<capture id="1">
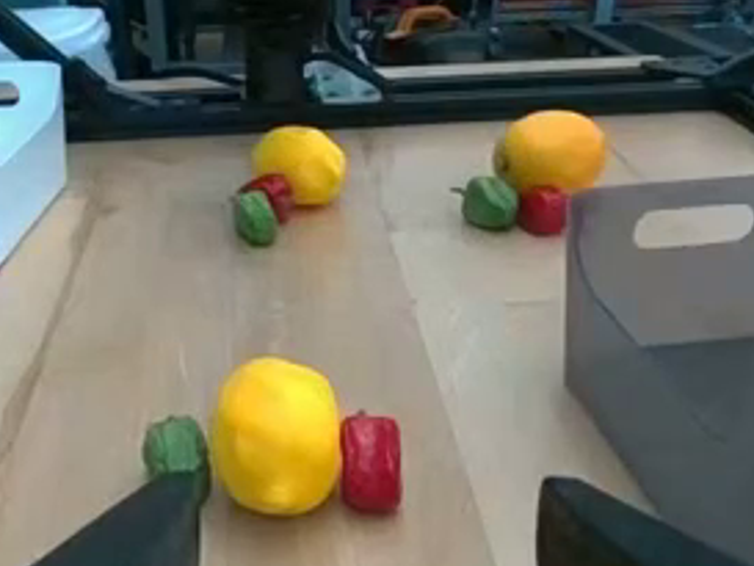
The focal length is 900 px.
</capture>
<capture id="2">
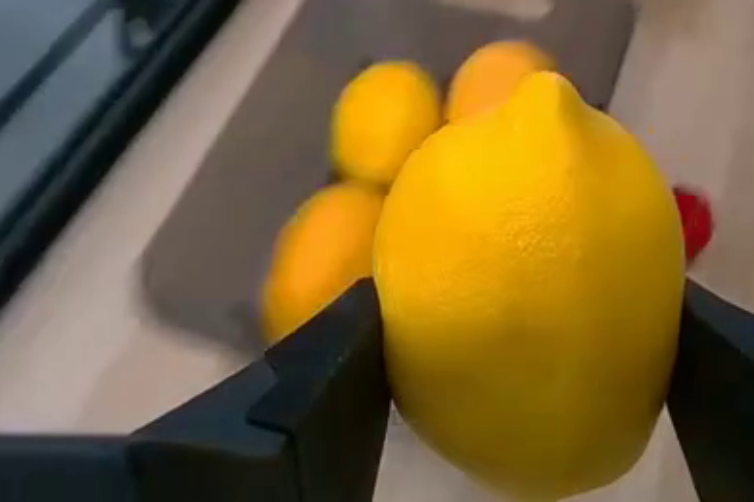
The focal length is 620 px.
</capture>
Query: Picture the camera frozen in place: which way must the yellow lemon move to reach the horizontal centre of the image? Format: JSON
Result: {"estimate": "left"}
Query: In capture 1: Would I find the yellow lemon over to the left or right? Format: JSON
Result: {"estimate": "right"}
